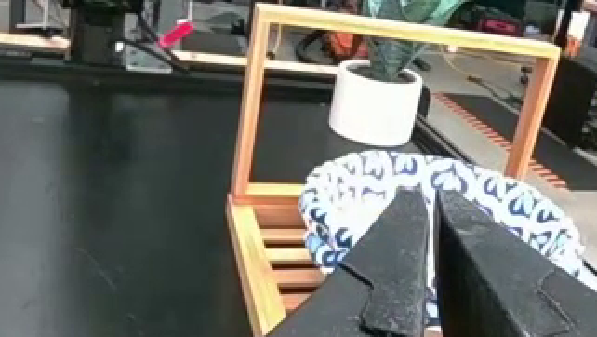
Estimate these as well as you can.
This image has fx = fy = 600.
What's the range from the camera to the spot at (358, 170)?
Approximately 0.449 m.
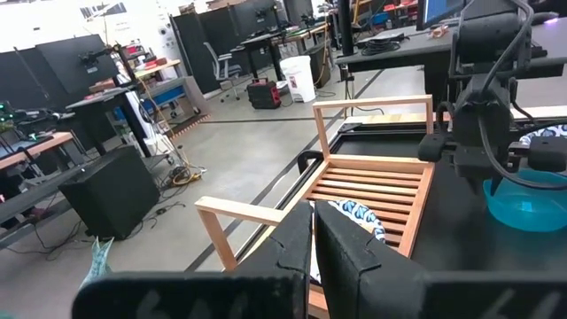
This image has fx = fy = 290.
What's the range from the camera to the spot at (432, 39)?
Approximately 1.068 m.
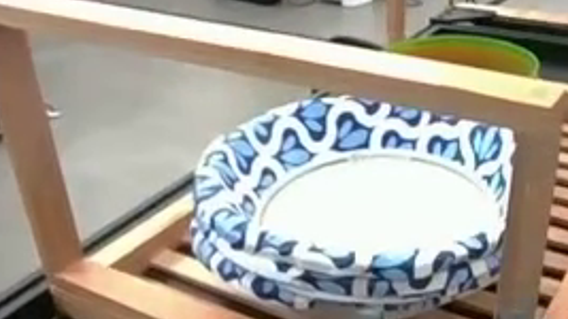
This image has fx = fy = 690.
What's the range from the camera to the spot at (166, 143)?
Approximately 2.693 m.
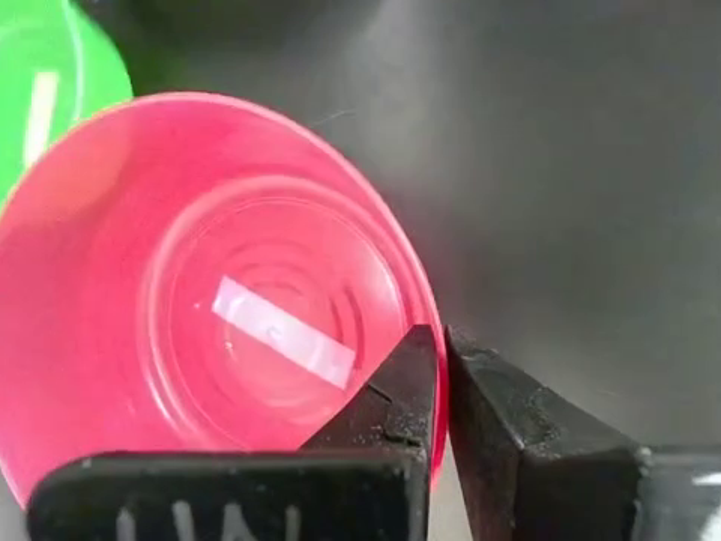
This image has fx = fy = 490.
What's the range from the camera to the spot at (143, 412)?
Approximately 0.159 m.
